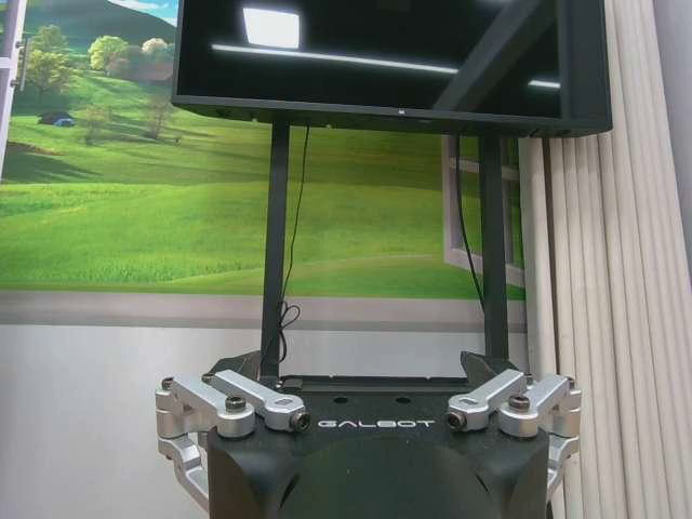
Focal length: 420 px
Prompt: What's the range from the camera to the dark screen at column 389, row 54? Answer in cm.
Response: about 92.2 centimeters

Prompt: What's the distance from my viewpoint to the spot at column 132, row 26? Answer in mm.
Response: about 1179 millimeters

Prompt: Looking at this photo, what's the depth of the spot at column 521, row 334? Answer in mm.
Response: about 1095 millimeters

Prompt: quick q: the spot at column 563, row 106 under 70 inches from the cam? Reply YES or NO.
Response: YES

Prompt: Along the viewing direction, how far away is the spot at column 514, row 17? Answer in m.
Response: about 0.954 meters

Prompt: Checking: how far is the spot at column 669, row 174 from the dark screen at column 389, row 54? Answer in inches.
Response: about 29.4 inches

